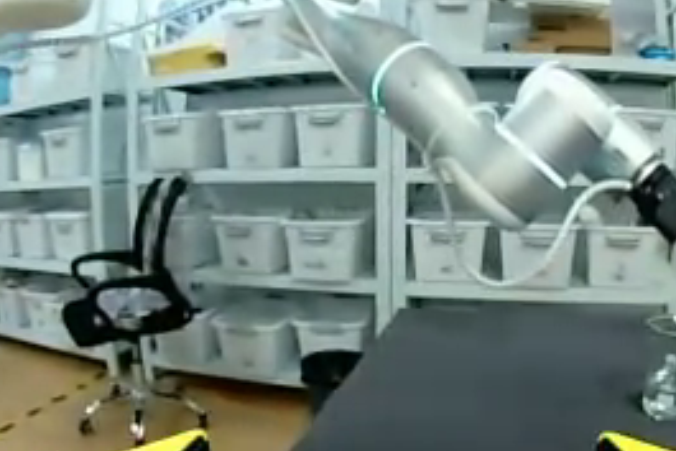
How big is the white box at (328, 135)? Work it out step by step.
True size ~ 28.6 cm
Edges: (298, 138), (372, 133)
Apparent size = sqrt((372 - 298)**2 + (138 - 133)**2) = 74 px
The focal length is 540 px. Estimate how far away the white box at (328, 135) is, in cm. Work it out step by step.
Distance = focal length * true size / apparent size = 540 * 28.6 / 74 = 208.7 cm
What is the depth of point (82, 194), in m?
2.550
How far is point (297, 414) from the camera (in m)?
2.068
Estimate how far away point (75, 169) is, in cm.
223.5
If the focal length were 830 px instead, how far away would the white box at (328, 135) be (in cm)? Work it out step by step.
Distance = focal length * true size / apparent size = 830 * 28.6 / 74 = 320.8 cm
